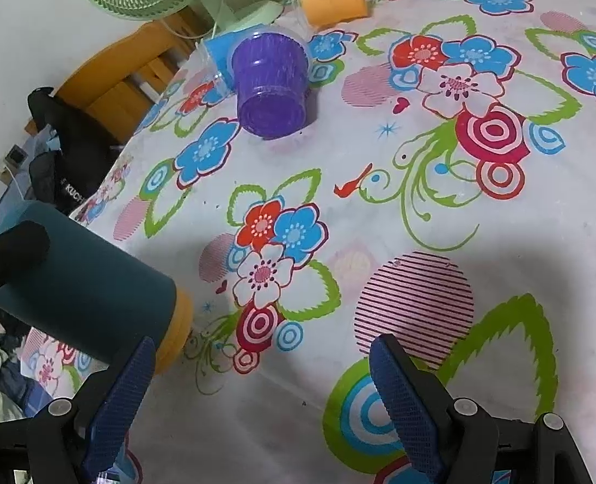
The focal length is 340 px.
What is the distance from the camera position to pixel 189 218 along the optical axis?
0.27m

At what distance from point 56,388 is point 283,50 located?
0.37 meters

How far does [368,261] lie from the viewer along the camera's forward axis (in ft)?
0.58

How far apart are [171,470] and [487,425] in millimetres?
175

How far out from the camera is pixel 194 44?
0.62 m

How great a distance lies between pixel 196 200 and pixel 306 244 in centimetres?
12.7

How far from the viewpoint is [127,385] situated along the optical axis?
0.08 meters

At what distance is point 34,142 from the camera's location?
2.939 feet

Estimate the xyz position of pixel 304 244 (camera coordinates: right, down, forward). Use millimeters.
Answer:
(4, 1, 202)

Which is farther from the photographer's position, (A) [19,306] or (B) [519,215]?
(B) [519,215]

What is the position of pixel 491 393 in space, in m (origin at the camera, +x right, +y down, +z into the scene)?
(0.084, 0.063, 0.115)

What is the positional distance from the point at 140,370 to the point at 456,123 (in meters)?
0.22

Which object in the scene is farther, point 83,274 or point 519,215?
point 519,215

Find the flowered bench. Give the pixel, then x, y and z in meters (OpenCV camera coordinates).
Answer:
[426,214], at (0.071, -0.015, 0.174)

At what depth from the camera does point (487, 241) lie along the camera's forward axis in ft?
0.49

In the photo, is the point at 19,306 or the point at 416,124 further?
the point at 416,124

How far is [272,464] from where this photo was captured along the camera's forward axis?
0.450 ft

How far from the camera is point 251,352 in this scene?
0.18 metres
